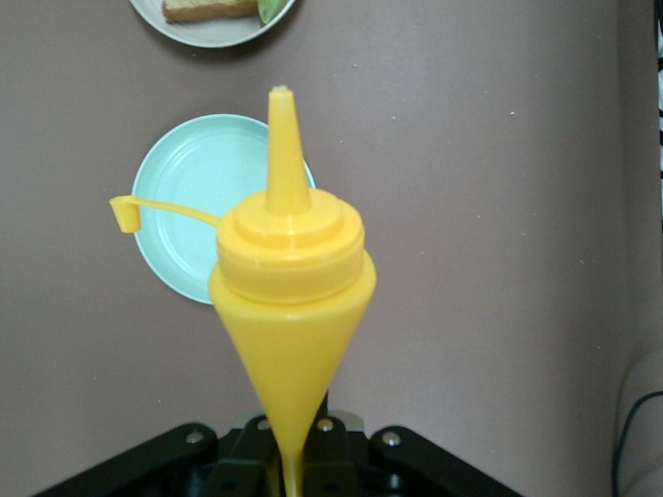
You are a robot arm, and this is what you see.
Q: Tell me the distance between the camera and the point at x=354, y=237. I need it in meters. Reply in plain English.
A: The camera is 0.098 m from the point at x=354, y=237.
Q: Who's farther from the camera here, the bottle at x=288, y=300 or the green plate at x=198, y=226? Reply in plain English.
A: The green plate is farther.
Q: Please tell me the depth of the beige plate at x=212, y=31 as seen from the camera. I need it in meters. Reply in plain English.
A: It's about 0.425 m away.
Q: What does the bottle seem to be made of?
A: It seems to be made of plastic.
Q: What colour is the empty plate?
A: The empty plate is light turquoise.
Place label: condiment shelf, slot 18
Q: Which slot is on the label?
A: Slot 18
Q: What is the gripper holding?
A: A squeeze bottle
